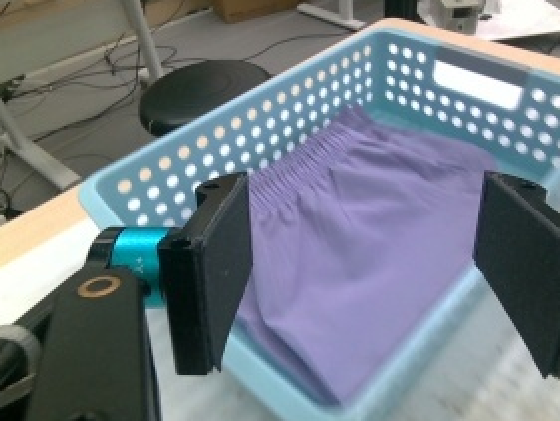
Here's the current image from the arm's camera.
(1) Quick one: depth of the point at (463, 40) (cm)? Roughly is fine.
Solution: 55 cm.
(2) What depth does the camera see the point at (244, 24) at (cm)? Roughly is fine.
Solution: 241 cm.
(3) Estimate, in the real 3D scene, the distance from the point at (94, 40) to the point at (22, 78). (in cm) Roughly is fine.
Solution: 69 cm.
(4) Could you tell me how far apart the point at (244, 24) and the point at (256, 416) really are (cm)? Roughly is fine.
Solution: 246 cm.
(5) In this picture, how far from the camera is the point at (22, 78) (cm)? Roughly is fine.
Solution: 215 cm.
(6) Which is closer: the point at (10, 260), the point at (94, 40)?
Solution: The point at (10, 260).
